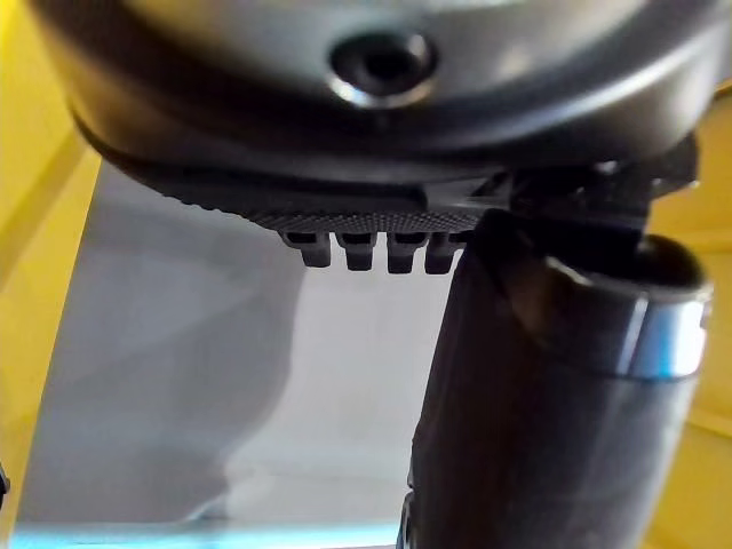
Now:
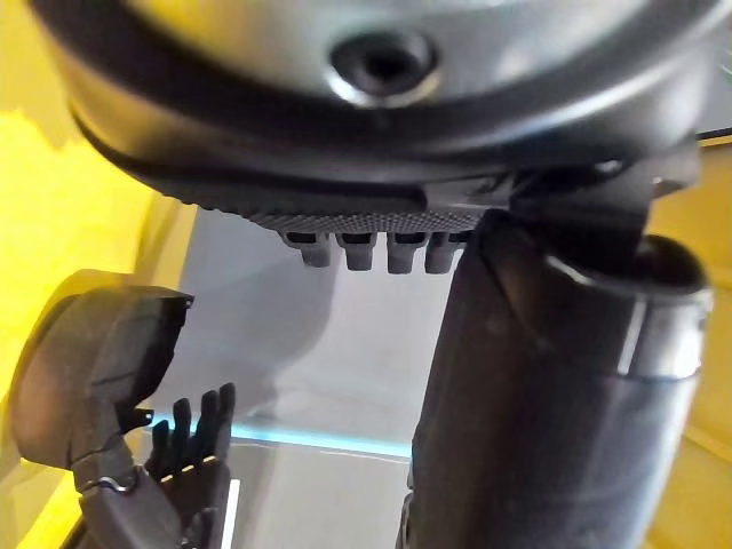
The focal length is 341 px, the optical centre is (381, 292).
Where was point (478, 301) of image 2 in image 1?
on the gripper
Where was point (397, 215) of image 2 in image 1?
on the gripper
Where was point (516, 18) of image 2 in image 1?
moved
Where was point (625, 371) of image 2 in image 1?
moved
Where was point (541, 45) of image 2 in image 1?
moved
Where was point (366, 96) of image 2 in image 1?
moved
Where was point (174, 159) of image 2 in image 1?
on the gripper
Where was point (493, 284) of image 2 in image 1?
on the gripper
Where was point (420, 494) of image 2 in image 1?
on the gripper
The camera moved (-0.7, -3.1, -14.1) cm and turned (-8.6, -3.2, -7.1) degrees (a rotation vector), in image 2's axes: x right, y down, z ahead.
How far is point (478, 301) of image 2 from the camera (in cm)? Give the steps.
Match in image 1: it moves with the camera, so can't triangulate
Estimated depth ≈ 6.1 cm
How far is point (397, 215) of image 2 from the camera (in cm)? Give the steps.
Match in image 1: it moves with the camera, so can't triangulate
Estimated depth ≈ 7.2 cm
